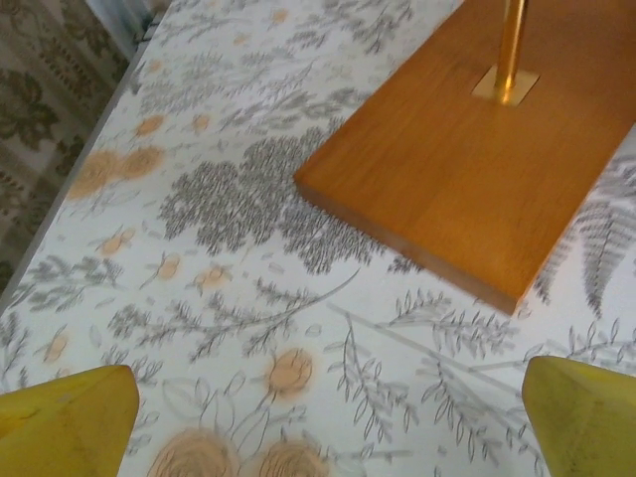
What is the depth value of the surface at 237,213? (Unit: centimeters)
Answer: The depth is 22.2 cm.
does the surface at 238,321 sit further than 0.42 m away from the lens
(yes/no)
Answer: No.
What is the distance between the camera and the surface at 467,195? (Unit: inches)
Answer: The camera is 6.7 in from the surface at 467,195.
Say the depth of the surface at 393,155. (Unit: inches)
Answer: Estimated at 7.6 in.
